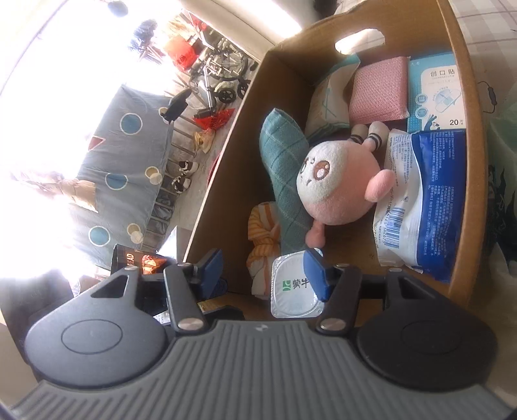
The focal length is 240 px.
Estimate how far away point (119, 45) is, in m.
1.866
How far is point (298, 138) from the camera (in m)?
0.281
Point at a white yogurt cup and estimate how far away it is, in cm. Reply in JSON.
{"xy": [291, 291], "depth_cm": 22.6}
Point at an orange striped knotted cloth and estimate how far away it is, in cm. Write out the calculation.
Position in the image: (262, 246)
Opposite edges: (261, 299), (265, 202)
Apparent span = sqrt((265 - 261)^2 + (299 - 202)^2) = 97 px
True span ≈ 13.1 cm
Distance from the camera = focal length * true span / apparent span = 240 * 13.1 / 97 = 32.4 cm
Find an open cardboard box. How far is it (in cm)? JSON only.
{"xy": [226, 161], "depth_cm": 32.0}
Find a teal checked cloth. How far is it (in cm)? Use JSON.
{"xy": [284, 161], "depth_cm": 28.1}
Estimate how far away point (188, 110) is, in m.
2.172
